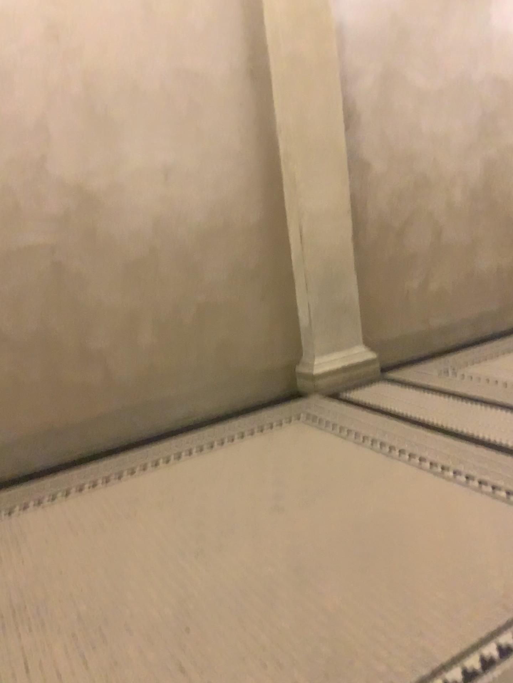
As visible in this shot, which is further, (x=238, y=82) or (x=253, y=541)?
(x=238, y=82)

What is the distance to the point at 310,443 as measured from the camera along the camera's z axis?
3.57 m

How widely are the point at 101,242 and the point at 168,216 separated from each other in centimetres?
54

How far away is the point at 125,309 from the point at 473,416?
8.20 ft

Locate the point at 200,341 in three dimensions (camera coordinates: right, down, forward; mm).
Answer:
(-434, 59, 4480)

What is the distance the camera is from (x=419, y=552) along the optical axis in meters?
2.27

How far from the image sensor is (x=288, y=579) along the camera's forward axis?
220cm

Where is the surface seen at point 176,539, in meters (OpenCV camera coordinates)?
(-0.36, 0.94, 2.61)

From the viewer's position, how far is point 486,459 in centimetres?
303

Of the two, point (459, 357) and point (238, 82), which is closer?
point (238, 82)

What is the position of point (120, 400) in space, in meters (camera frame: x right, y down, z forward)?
(-1.00, 0.49, 4.22)

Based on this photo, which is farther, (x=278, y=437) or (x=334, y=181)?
(x=334, y=181)

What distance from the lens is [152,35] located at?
400 centimetres

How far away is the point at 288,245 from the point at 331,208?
0.47m

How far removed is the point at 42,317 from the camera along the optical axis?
12.7 ft

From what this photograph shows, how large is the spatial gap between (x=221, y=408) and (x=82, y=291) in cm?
146

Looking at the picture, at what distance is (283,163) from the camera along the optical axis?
455cm

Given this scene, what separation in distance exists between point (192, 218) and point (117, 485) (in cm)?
207

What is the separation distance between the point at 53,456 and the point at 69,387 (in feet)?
1.61

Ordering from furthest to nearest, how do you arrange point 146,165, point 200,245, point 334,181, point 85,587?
point 334,181 > point 200,245 > point 146,165 > point 85,587

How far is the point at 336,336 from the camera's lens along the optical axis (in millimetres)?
4930

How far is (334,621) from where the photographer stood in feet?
6.37

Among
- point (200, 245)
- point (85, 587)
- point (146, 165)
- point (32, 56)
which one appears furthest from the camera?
point (200, 245)
